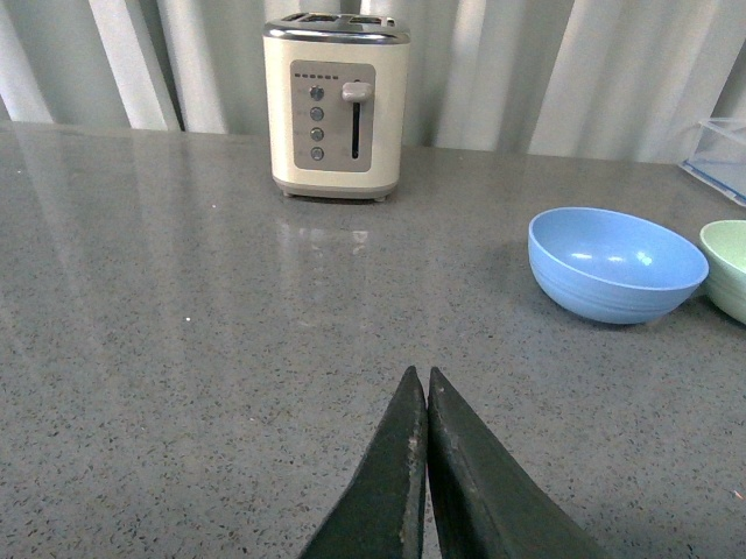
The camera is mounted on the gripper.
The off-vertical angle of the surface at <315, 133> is 2 deg.
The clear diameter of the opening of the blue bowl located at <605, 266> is 13cm.
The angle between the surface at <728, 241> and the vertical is 23 deg.
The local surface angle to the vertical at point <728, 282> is 18 deg.
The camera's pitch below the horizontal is 32 deg.
